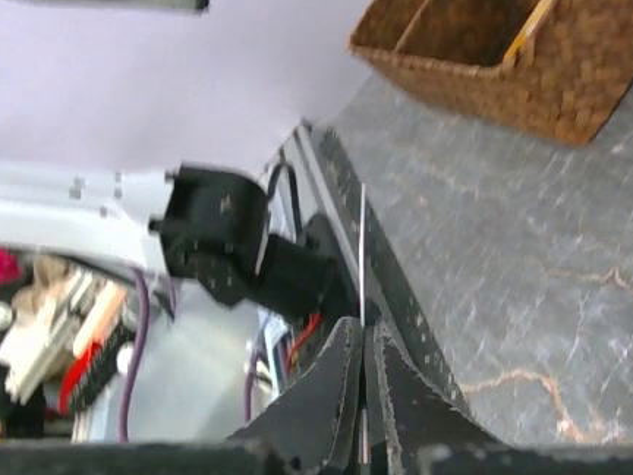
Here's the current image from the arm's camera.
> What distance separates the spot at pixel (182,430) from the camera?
66.0cm
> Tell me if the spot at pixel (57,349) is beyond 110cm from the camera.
yes
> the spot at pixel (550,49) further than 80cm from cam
no
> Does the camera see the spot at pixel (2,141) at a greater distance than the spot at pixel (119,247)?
yes
